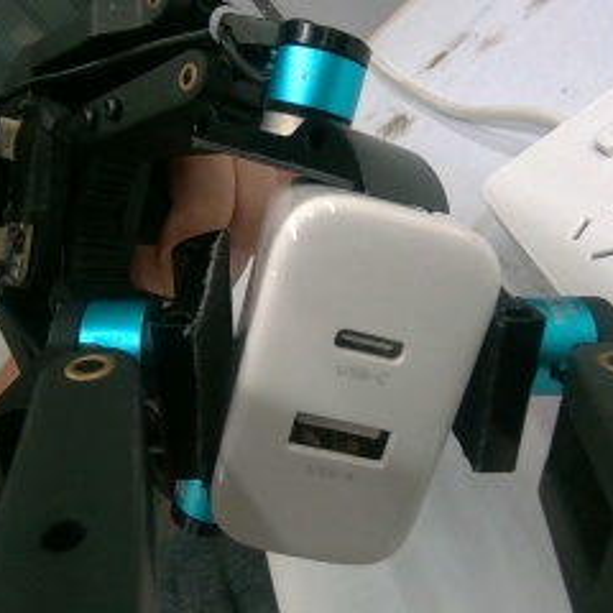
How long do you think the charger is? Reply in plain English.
Around 5.6 centimetres, longest side.
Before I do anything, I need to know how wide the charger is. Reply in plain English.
About 3.3 centimetres, judging by the image.
